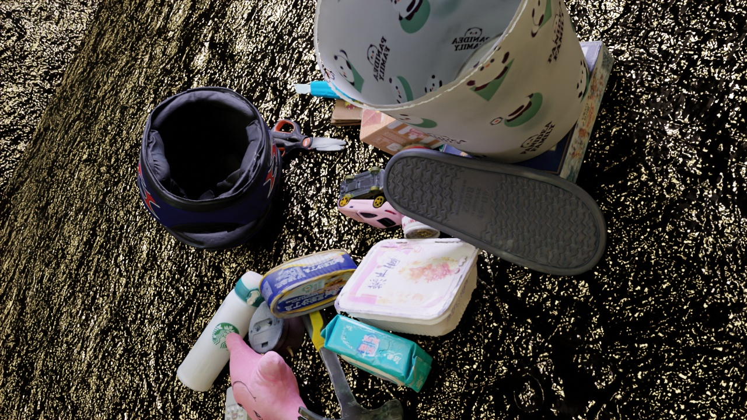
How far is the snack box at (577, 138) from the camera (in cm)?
69.7
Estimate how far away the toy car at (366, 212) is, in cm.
80.7
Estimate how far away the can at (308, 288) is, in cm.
78.4
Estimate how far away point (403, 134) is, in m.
0.747
